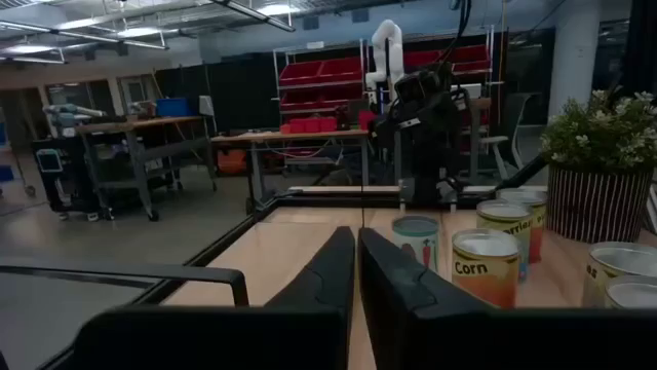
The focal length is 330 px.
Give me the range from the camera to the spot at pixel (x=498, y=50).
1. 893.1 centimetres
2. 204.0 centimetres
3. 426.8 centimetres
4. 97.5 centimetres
3. 426.8 centimetres
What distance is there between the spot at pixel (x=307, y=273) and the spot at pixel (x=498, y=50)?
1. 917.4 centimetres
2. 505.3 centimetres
2. 505.3 centimetres
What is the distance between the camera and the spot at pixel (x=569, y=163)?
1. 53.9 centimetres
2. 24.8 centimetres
1. 53.9 centimetres
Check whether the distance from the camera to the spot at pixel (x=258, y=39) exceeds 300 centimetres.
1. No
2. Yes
2. Yes
